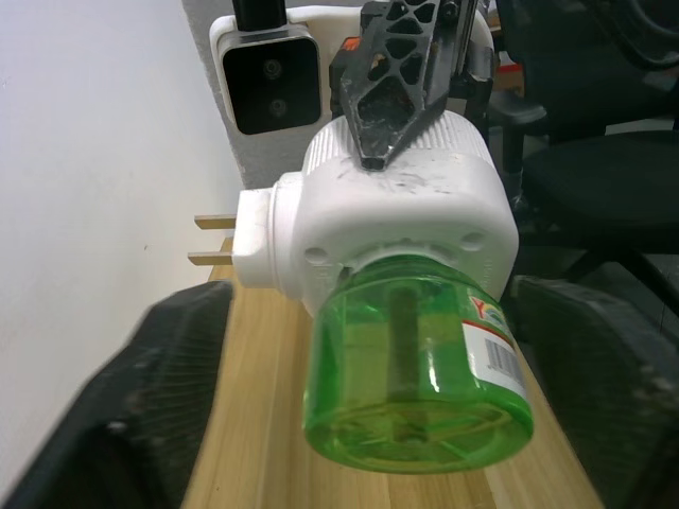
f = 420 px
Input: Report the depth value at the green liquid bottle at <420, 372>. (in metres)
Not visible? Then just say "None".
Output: Around 0.067 metres.
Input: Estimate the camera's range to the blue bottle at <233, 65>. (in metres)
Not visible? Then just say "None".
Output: None
